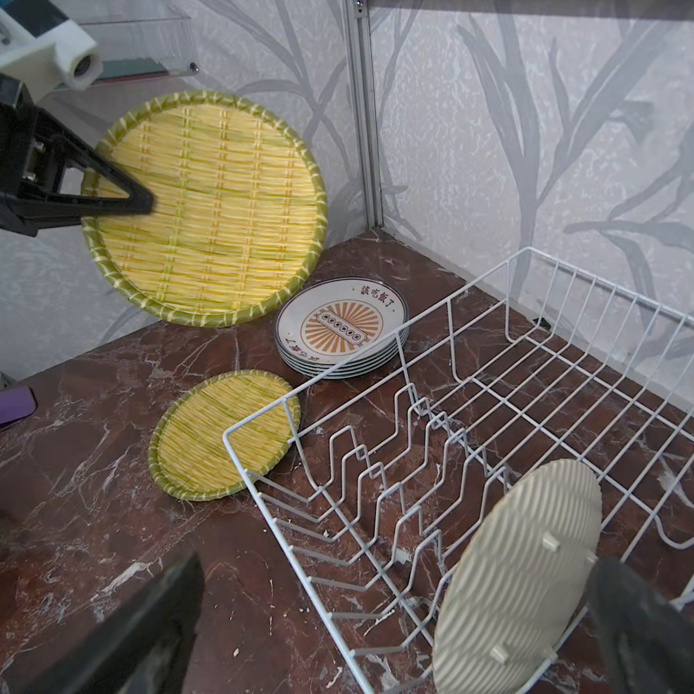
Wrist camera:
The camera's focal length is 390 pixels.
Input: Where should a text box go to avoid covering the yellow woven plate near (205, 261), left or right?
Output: right
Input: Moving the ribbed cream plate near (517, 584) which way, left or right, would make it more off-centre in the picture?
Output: right
